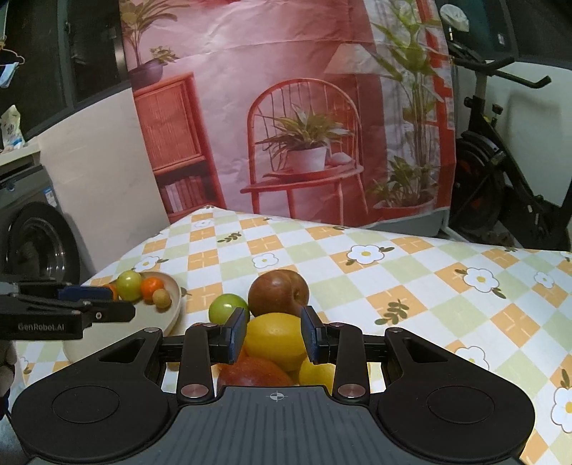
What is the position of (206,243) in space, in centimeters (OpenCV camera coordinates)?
(-13.3, -1.2, 50.5)

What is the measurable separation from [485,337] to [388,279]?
0.152 metres

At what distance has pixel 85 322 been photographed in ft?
0.496

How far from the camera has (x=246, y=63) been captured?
703 mm

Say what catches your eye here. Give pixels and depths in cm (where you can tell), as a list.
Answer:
- checked flower cloth (411, 286): 30.4 cm
- washing machine (36, 236)
- lemon (275, 338): 21.6 cm

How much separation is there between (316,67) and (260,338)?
883 millimetres

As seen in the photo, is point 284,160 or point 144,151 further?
point 144,151

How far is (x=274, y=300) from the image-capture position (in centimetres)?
26.2

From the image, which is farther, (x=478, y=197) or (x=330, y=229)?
(x=478, y=197)

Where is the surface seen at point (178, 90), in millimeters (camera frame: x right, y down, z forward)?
(-309, -507, 701)

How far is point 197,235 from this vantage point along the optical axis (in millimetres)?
549

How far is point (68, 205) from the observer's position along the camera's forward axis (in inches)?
42.40

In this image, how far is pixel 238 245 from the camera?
0.474 meters

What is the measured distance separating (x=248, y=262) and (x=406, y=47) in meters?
1.037

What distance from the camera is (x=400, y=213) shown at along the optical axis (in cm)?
106.9

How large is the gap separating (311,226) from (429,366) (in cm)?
44.4

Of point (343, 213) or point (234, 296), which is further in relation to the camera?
point (343, 213)

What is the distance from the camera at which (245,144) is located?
2.745 ft
